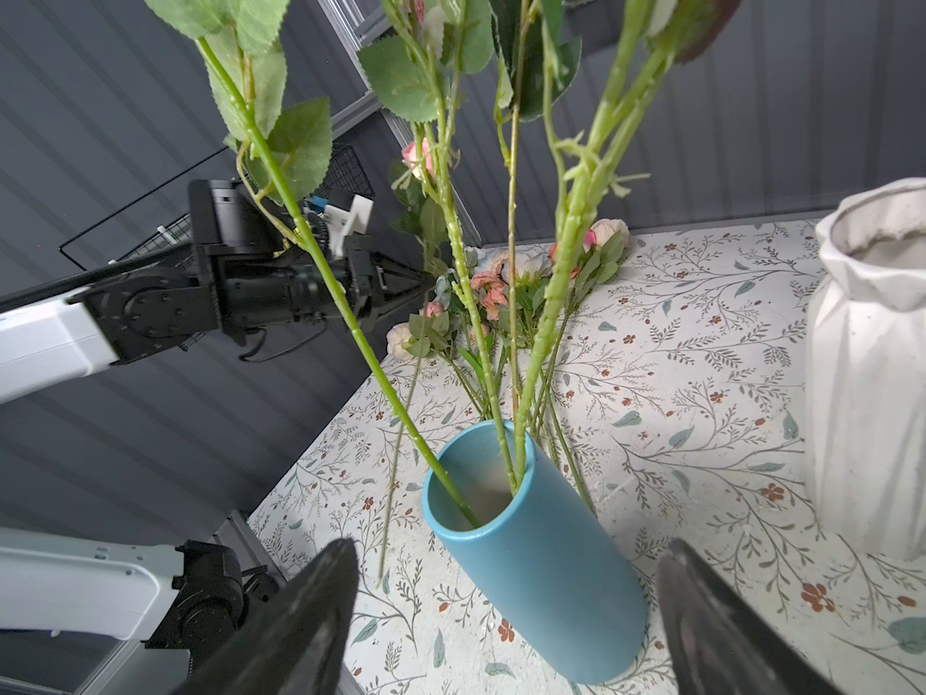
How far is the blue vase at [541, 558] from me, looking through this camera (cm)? 20.9 centimetres or so.
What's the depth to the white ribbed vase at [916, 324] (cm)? 16.7 centimetres or so.
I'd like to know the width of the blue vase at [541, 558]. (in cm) I'd estimate 7.7 centimetres.
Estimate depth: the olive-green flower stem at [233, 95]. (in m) Roughly 0.160 metres.
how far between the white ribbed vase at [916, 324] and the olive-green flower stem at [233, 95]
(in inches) I get 11.9 inches.
